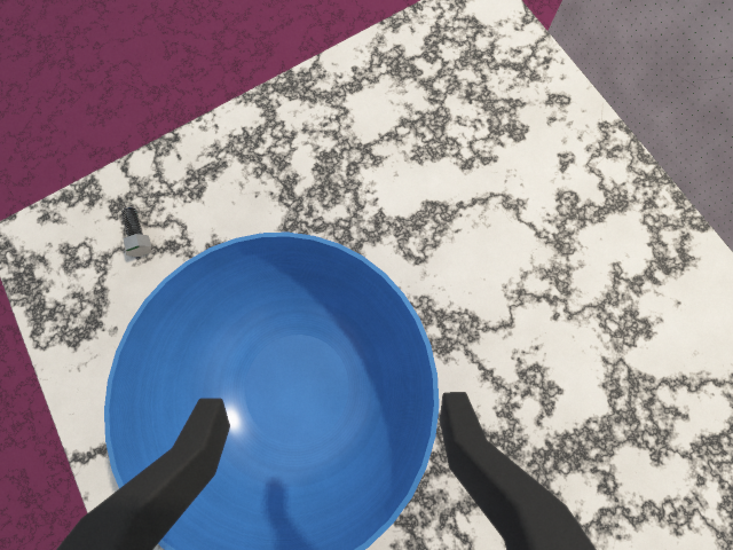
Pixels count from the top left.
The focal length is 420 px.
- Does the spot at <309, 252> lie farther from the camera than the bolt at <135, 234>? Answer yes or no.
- no
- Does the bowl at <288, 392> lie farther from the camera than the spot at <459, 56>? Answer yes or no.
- no
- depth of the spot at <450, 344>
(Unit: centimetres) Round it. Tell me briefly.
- In this image, the depth of the spot at <450, 344> is roughly 33 cm.
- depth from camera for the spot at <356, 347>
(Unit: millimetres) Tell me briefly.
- The z-distance from the camera to the spot at <356, 347> is 319 mm.
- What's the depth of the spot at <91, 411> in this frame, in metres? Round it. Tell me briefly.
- Along the camera's viewing axis, the spot at <91, 411> is 0.33 m out.
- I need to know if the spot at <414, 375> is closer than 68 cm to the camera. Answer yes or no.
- yes
